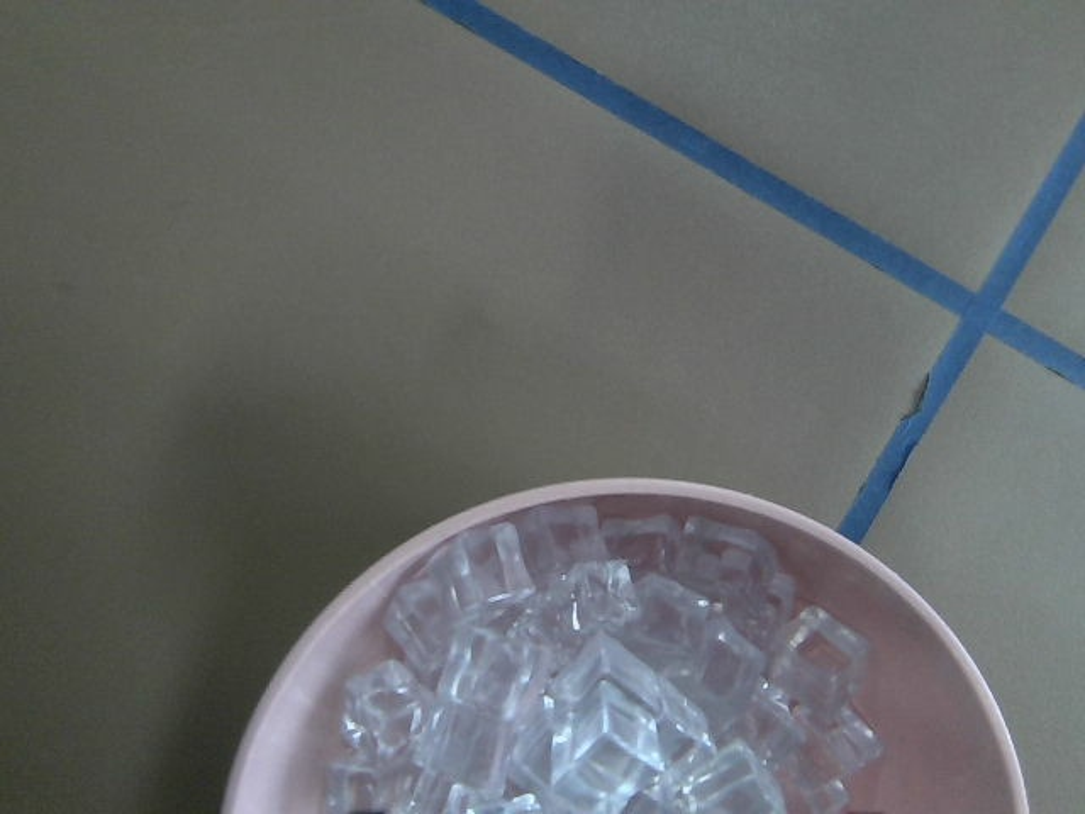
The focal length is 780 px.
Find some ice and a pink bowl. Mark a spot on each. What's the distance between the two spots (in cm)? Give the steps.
Ice: at (819, 660), depth ≈ 24.4 cm
Pink bowl: at (928, 702), depth ≈ 21.8 cm
Difference in the image plane ≈ 2.2 cm
Depth difference = 24.4 − 21.8 = 2.6 cm
Total distance = √(difference in the image plane² + depth difference²) = √(2.2² + 2.6²) = 3.4 cm
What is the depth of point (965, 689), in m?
0.198
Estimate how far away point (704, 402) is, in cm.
28.6
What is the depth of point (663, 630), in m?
0.236
